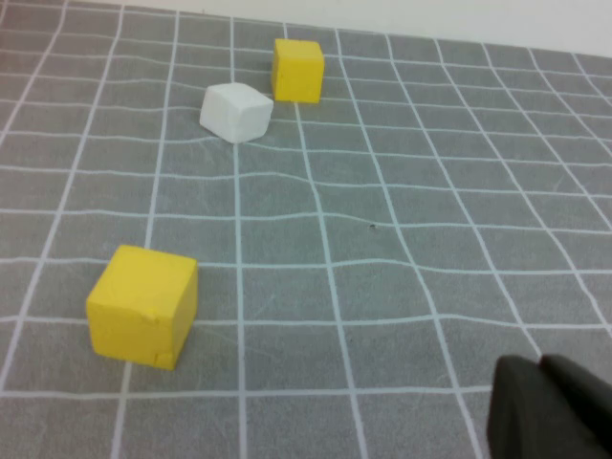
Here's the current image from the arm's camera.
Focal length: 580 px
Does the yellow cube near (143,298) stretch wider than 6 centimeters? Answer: No.
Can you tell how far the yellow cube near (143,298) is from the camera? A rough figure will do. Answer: 9 inches from the camera.
